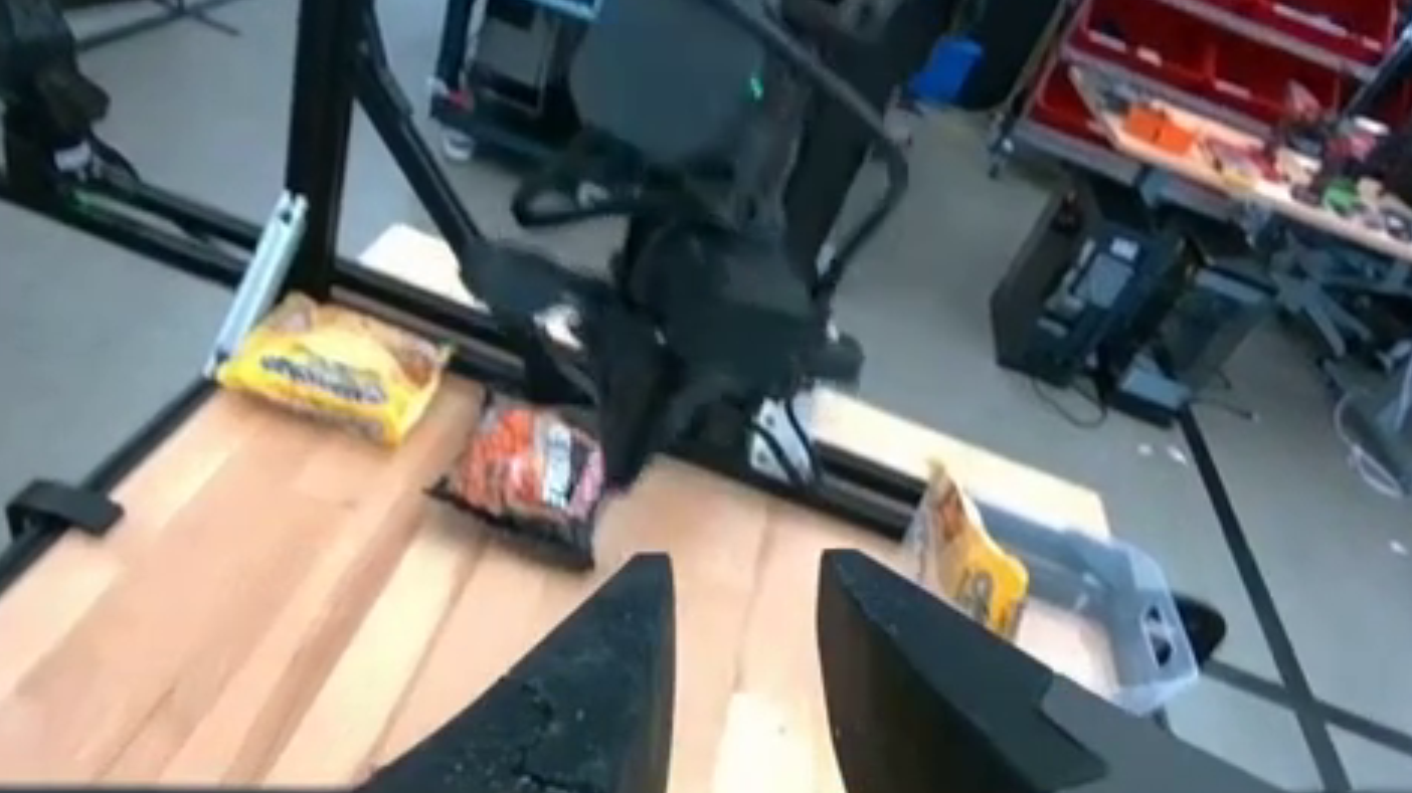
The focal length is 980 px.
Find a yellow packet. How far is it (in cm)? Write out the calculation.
Position in the image: (324, 360)
Opposite edges: (250, 334), (429, 399)
Size in pixels = √((429 − 250)² + (399 − 334)²) = 190 px
Real size ≈ 13.9 cm
Depth = focal length × real size ÷ size in pixels = 980 × 13.9 ÷ 190 = 71.7 cm
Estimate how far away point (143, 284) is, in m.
2.065
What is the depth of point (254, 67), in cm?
297.5
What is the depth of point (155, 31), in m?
2.961
